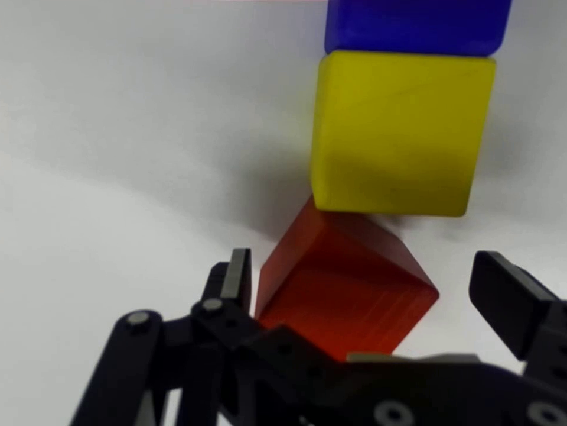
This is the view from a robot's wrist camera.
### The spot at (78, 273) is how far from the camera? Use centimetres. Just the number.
19.6

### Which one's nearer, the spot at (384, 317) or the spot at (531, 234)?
spot at (384, 317)

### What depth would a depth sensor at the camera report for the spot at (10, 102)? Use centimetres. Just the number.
17.3

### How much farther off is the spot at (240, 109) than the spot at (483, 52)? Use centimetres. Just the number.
5.3

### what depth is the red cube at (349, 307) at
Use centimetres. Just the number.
14.5

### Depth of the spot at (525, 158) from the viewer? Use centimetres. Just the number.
17.7

